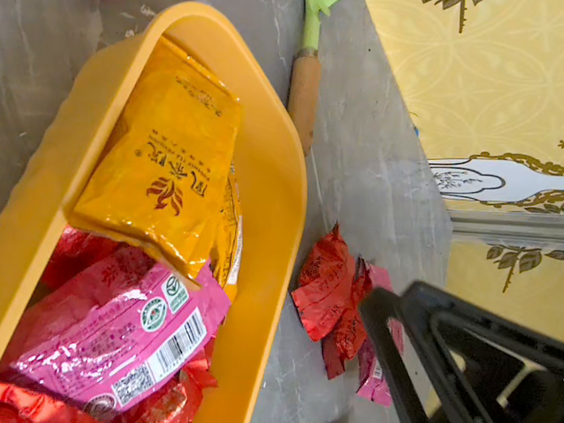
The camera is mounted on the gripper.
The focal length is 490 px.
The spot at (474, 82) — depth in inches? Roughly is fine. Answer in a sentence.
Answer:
It's roughly 28 in from the lens.
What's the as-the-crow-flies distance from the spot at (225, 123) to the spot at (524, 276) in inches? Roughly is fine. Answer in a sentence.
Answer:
That's roughly 34 in.
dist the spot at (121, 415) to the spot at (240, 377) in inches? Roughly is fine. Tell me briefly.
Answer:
About 3 in apart.
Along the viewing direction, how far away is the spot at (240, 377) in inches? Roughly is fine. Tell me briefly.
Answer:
11 in from the camera.
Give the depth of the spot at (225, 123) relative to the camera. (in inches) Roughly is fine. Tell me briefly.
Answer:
Estimated at 9 in.
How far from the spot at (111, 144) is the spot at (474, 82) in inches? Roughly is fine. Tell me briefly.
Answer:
Estimated: 25 in.
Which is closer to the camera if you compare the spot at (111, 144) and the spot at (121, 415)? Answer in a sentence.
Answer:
The spot at (111, 144) is closest.
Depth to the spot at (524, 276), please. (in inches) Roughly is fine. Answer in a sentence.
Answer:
Its depth is about 38 in.
